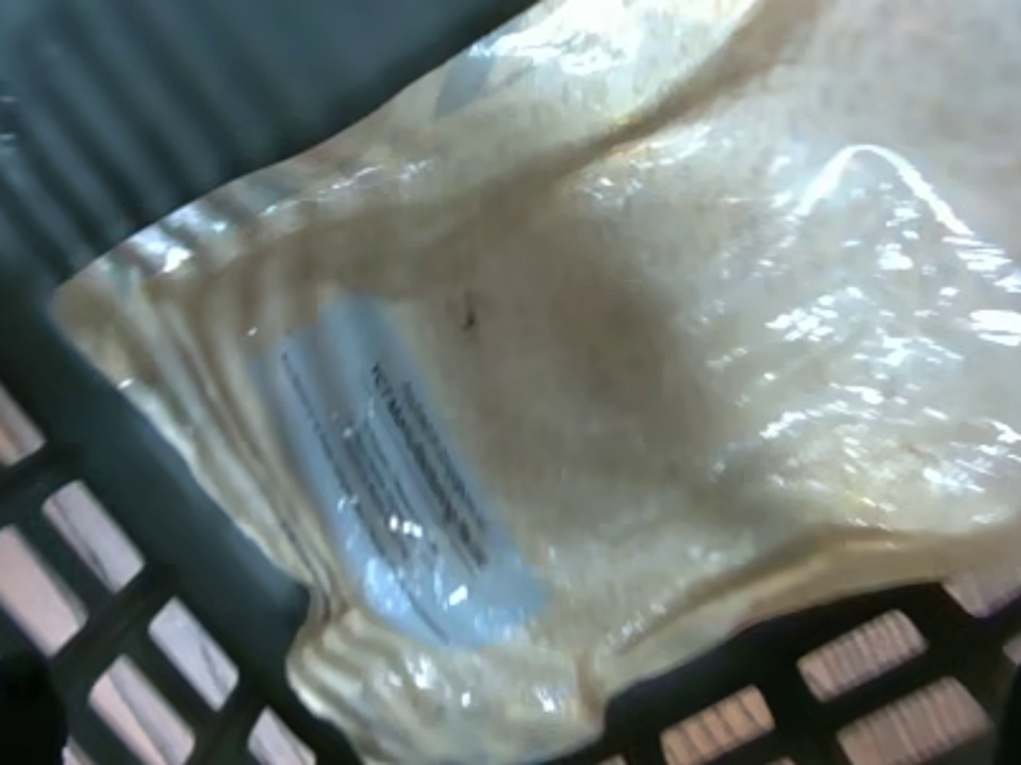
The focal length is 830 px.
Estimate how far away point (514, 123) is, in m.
0.163
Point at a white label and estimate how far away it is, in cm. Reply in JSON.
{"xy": [433, 560], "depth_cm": 17.5}
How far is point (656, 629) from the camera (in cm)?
18.0
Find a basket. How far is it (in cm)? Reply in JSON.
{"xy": [64, 90], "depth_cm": 18.1}
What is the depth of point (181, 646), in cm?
18.4
